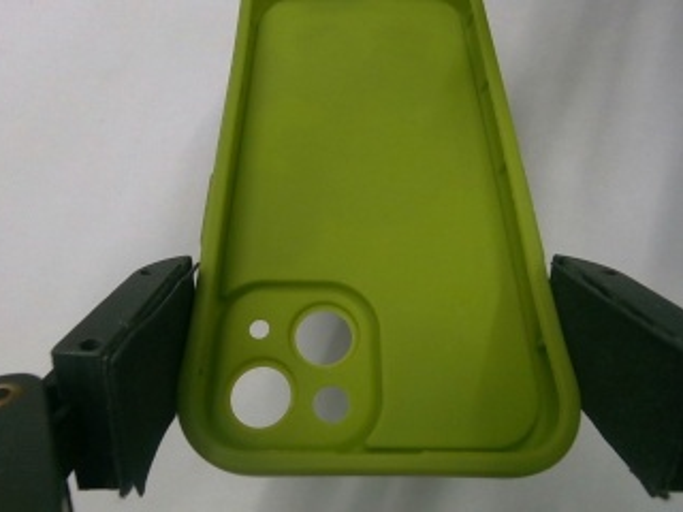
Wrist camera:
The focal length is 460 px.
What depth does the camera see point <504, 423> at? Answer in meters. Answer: 0.083 meters, roughly.
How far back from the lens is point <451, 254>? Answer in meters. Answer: Maybe 0.098 meters.
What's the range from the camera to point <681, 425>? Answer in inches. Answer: It's about 2.4 inches away.
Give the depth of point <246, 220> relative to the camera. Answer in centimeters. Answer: 10.0 centimeters, roughly.
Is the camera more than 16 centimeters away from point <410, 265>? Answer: no
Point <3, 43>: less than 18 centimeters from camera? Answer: no
